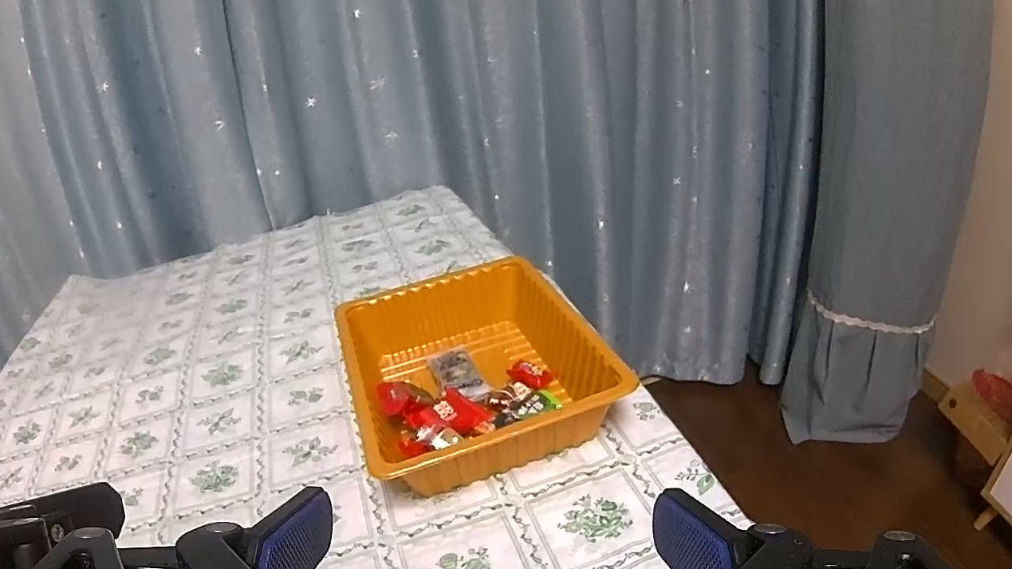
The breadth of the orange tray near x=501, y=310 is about 21.5 cm.
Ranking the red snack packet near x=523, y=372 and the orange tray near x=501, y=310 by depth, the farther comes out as the orange tray.
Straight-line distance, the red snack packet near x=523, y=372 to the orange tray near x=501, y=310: 12.3 cm.
